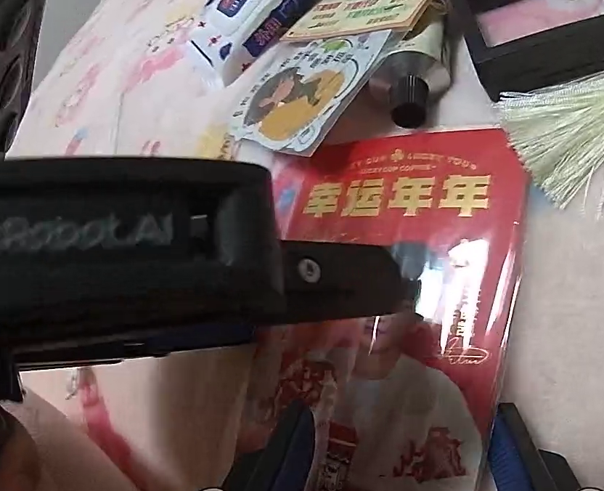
Q: How much more depth does the black frame case located at 556,12 have than the pale tassel located at 576,128, in inches? Roughly is fine.
A: 1 in
Q: How much more depth does the surface at 45,139 have than the surface at 438,371?
[A] 7 in
[B] 13 in
A: [B]
Q: How much more depth does the surface at 498,71 have than the surface at 50,283, in inches? Roughly is fine.
A: 3 in
Q: Tell me the distance between the camera and the small tube located at 409,84.
[A] 3 in
[B] 6 in
A: [B]
Q: Am I right that the surface at 523,396 is closer to the camera than the surface at 292,57, or not?
[A] No
[B] Yes
A: [B]
Q: how far between the black frame case located at 556,12 and the surface at 292,57
[A] 2 in
[B] 5 in
[C] 24 in
[D] 11 in
A: [B]
Q: Guess how far the surface at 341,92 is from the lens.
[A] 14 in
[B] 3 in
[C] 1 in
[D] 6 in
A: [D]
Q: Please give distance of the pale tassel located at 576,128 from the surface at 45,139.
[A] 12 in
[B] 33 in
[C] 7 in
[D] 20 in
A: [D]
